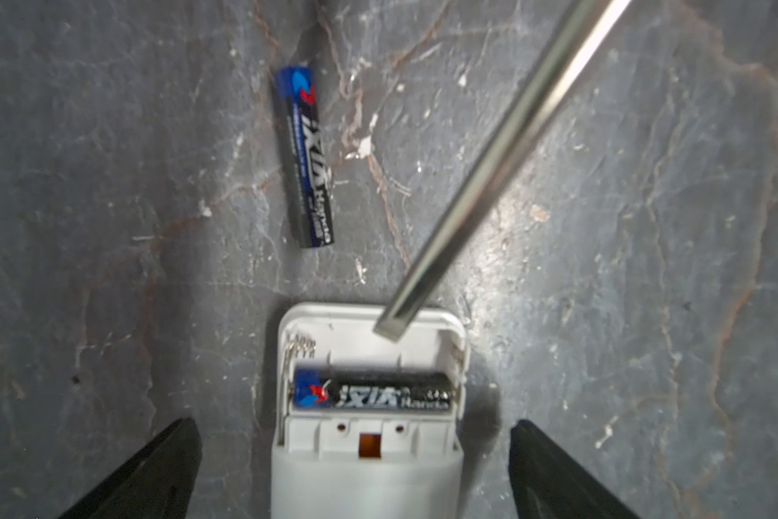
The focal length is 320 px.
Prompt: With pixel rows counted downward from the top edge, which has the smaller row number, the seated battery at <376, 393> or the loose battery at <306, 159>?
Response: the loose battery

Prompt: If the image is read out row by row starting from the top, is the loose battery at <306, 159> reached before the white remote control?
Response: yes

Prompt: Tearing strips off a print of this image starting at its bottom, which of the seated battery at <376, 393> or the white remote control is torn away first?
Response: the white remote control

